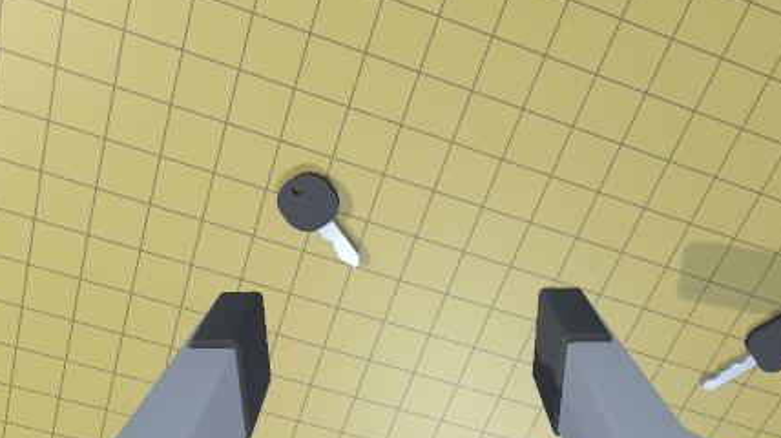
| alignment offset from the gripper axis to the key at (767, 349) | 160 mm to the right, 71 mm down |
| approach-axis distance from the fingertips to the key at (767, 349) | 93 mm |
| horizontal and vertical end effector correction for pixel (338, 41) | 22 mm to the left, 59 mm up |
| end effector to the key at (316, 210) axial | 93 mm |
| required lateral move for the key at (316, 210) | left |
